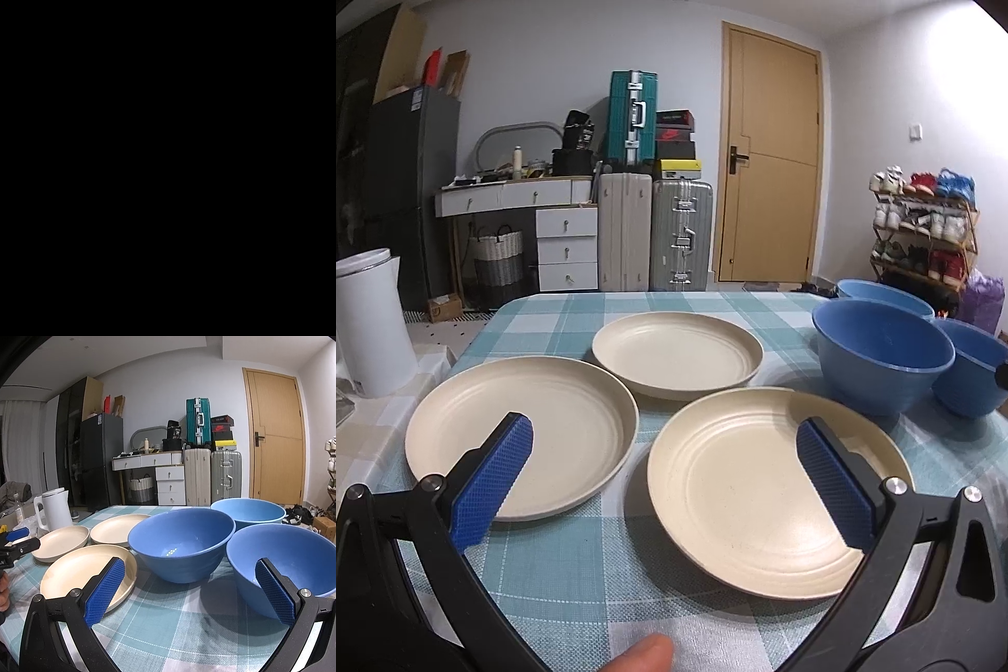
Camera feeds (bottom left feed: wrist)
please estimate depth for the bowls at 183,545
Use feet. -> The bowls at 183,545 sits about 1.1 feet away.
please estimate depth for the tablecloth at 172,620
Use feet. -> The tablecloth at 172,620 sits about 0.6 feet away.
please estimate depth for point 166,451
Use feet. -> Point 166,451 sits about 6.5 feet away.
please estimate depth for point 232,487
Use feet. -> Point 232,487 sits about 6.0 feet away.
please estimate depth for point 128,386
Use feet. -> Point 128,386 sits about 7.6 feet away.
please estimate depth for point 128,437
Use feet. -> Point 128,437 sits about 8.5 feet away.
